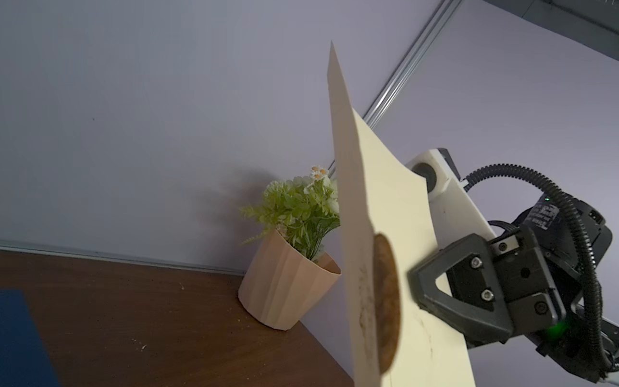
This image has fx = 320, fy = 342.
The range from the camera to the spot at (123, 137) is 22 inches.
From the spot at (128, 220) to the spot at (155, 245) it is 3 inches.
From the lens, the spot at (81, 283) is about 21 inches away.
